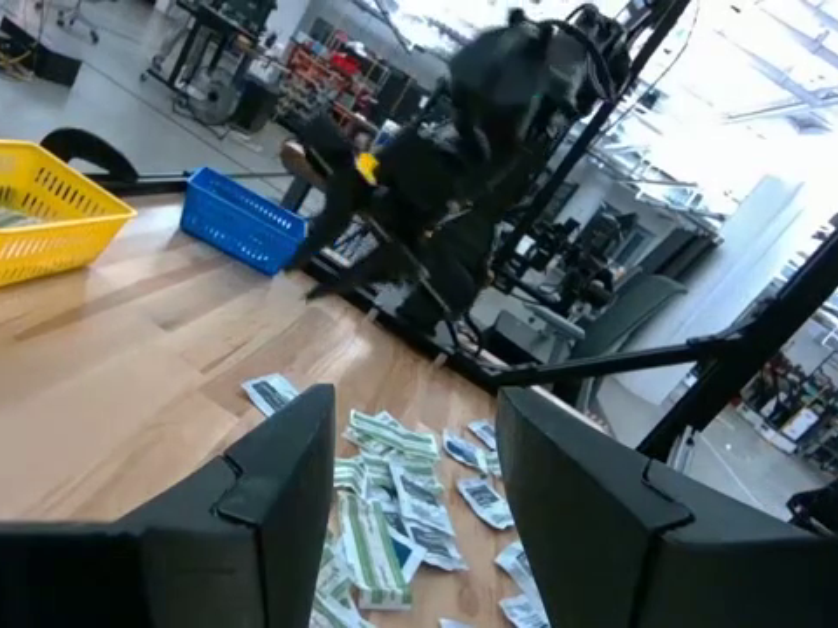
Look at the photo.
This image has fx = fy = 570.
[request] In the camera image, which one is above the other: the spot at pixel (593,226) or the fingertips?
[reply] The spot at pixel (593,226) appears above the fingertips in the camera image.
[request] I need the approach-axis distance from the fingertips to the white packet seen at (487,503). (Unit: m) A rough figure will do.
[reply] About 0.32 m, forward only.
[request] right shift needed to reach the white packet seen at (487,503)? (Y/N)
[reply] Y
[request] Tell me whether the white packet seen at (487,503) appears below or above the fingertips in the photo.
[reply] The white packet seen at (487,503) appears below the fingertips in the photo.
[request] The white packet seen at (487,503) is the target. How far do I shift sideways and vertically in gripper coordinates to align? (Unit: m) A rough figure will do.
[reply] Move 0.10 m right and 0.27 m down.
